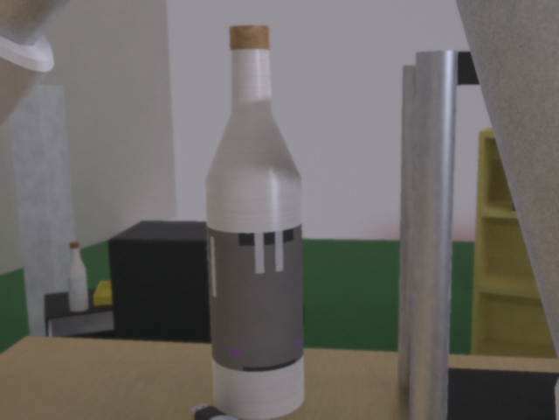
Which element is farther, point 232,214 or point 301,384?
point 301,384

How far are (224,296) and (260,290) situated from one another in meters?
0.030

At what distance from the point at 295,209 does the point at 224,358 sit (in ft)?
0.427

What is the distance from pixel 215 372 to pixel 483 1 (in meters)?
0.430

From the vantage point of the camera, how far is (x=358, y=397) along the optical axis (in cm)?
54.0

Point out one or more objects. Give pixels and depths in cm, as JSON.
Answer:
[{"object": "bottle", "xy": [254, 248], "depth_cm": 48.1}]

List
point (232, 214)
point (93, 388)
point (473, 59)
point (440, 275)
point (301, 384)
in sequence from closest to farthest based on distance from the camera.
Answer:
1. point (473, 59)
2. point (440, 275)
3. point (232, 214)
4. point (301, 384)
5. point (93, 388)

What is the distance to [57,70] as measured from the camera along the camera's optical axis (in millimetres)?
4552

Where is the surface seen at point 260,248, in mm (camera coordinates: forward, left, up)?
(482, 14, -28)

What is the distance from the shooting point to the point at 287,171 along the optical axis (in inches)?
19.19

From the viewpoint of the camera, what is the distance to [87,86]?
4.841 meters

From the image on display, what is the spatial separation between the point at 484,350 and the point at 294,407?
184.1 cm

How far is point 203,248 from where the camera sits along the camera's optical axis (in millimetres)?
1568

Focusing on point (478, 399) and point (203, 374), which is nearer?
point (478, 399)

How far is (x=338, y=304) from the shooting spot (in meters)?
3.511

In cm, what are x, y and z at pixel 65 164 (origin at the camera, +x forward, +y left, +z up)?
(282.4, 93.9, 20.1)

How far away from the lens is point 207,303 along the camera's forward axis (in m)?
1.592

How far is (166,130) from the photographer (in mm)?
5789
